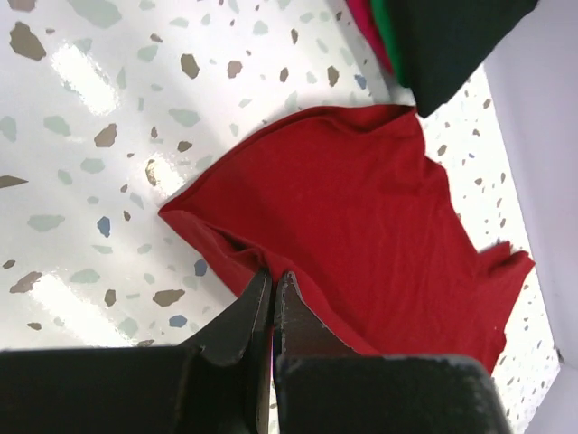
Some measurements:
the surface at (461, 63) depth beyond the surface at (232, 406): 30.0 cm
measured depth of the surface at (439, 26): 32.0 cm
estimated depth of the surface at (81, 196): 25.8 cm
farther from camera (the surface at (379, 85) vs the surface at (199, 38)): The surface at (379, 85)
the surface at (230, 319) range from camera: 9.2 cm
